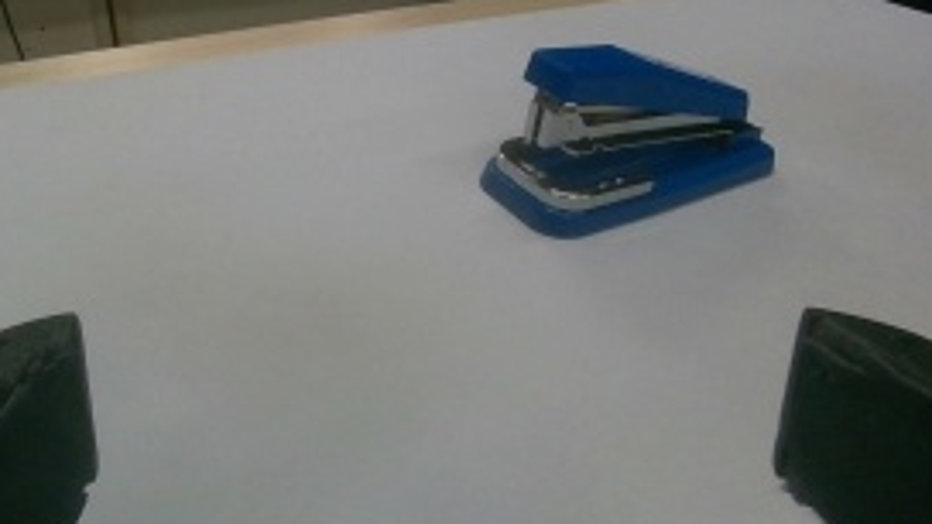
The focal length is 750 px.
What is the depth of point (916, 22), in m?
0.518
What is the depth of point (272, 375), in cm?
22.3
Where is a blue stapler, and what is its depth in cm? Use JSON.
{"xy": [639, 142], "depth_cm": 30.1}
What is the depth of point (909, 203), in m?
0.321
